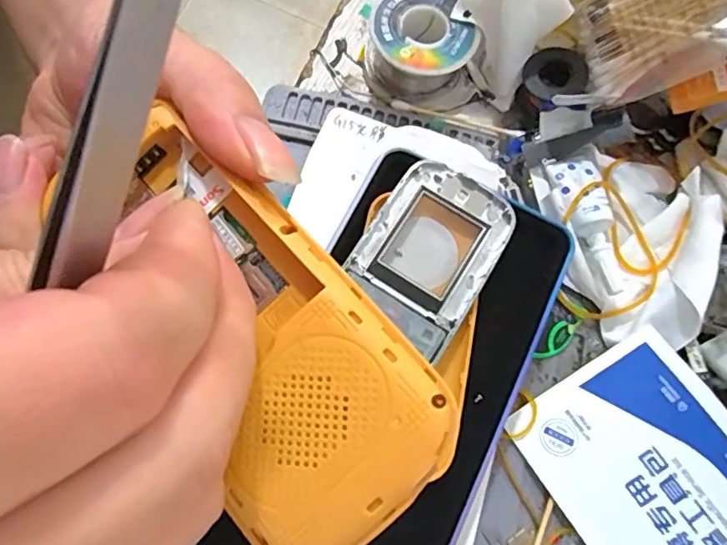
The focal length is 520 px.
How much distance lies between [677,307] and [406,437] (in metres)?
0.193

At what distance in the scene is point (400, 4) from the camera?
0.855ft

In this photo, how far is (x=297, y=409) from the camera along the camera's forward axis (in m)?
0.108

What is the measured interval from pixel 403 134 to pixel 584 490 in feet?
0.589

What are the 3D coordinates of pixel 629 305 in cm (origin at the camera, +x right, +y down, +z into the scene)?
(12.3, 1.6, 25.6)

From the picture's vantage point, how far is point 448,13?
0.859 ft

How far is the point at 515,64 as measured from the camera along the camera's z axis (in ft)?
0.880

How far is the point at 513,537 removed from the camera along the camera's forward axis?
0.227 m

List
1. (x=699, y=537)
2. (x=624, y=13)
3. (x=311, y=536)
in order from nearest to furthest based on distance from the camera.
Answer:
(x=311, y=536) → (x=699, y=537) → (x=624, y=13)

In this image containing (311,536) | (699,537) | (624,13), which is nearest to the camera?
(311,536)

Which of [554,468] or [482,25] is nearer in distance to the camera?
[554,468]

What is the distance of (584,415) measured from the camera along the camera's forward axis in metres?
0.237

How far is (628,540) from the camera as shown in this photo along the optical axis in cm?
22.3

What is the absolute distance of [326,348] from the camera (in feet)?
0.359

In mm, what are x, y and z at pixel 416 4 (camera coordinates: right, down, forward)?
(25, -132, 262)

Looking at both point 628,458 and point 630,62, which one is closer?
point 628,458

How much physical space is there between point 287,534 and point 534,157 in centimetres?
21.9

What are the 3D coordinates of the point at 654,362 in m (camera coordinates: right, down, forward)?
(0.128, 0.040, 0.243)

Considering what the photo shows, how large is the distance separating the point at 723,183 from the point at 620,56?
3.10 inches

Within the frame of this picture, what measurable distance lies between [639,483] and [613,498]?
0.012 m

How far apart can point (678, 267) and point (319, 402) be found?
0.210 meters

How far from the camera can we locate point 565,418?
237 millimetres

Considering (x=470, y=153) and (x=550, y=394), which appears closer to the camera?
(x=550, y=394)
